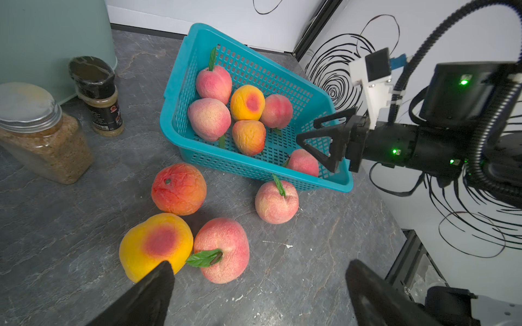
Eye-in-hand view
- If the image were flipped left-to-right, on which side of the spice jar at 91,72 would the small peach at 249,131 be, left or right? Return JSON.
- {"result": "left"}
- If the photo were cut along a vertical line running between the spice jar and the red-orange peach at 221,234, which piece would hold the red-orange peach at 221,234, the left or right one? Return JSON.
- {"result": "right"}
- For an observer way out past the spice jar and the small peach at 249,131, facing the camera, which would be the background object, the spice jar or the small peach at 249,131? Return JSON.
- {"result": "the spice jar"}
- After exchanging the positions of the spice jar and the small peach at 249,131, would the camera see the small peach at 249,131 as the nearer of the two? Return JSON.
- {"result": "yes"}
